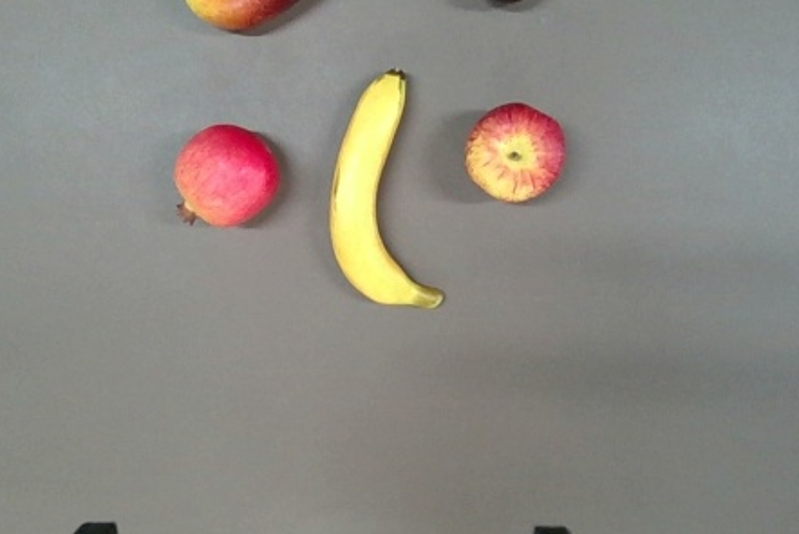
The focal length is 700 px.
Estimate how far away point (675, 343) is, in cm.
59.2
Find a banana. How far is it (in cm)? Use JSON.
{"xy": [366, 261], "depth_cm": 56.1}
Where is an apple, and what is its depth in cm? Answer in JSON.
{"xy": [514, 154], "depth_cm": 51.0}
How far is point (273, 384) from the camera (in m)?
0.622
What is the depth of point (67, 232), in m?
0.608
